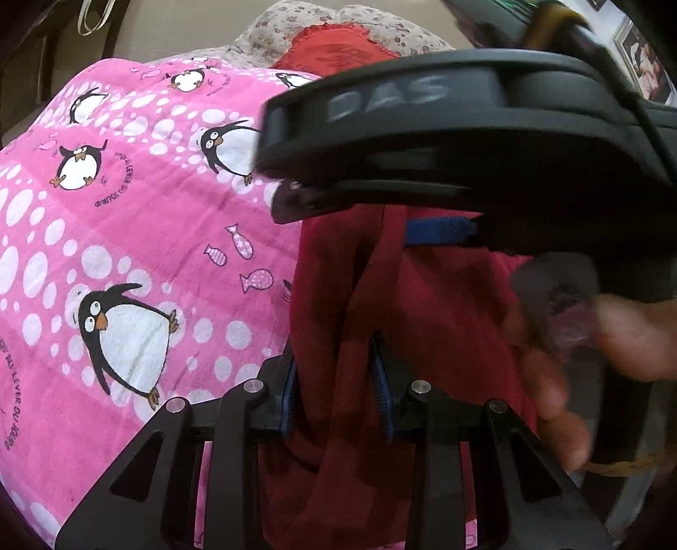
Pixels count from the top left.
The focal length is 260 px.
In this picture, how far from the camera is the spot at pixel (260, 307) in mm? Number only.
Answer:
131
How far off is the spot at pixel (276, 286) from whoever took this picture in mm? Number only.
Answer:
141
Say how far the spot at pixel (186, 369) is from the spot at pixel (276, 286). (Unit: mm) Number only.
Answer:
66
